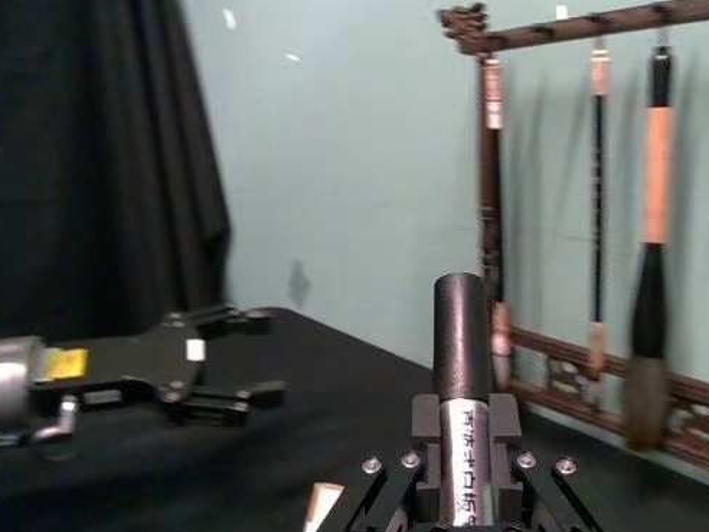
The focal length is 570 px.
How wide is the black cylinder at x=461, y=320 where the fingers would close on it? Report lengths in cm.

1.6

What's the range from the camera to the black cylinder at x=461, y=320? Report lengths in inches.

6.7

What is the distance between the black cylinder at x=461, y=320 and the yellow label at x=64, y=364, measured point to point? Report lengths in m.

0.311

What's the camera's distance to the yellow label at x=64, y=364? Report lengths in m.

0.356

